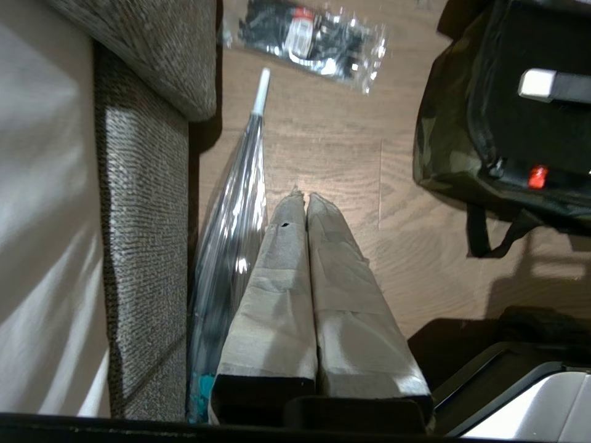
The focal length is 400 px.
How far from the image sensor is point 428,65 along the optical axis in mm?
604

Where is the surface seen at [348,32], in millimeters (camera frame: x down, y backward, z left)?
(-278, -597, -76)

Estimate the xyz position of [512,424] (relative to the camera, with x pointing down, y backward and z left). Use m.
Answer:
(0.175, -0.354, -0.186)

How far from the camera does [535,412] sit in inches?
13.85

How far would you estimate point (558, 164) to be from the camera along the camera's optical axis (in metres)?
0.47

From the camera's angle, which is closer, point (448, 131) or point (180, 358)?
point (180, 358)

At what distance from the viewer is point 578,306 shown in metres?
0.62

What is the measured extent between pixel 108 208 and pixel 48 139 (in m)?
0.09

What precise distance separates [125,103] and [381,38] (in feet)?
1.45

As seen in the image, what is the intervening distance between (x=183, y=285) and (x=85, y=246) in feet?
0.74

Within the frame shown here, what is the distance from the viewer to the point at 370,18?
59.9 cm

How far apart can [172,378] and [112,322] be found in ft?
0.53

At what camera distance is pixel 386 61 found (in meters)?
0.60

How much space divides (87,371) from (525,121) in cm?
48.7

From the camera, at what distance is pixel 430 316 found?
60.9 cm

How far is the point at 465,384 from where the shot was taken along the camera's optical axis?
40.9cm

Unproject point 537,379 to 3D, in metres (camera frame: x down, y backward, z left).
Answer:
(0.136, -0.354, -0.206)

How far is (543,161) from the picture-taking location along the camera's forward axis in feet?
1.52

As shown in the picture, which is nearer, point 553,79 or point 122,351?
point 122,351

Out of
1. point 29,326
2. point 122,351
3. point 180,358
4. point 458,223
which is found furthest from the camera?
point 458,223

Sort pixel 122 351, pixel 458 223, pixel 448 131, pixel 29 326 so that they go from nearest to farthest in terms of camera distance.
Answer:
pixel 29 326 < pixel 122 351 < pixel 448 131 < pixel 458 223

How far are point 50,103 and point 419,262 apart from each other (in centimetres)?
52.8

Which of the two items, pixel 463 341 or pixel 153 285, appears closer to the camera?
pixel 153 285
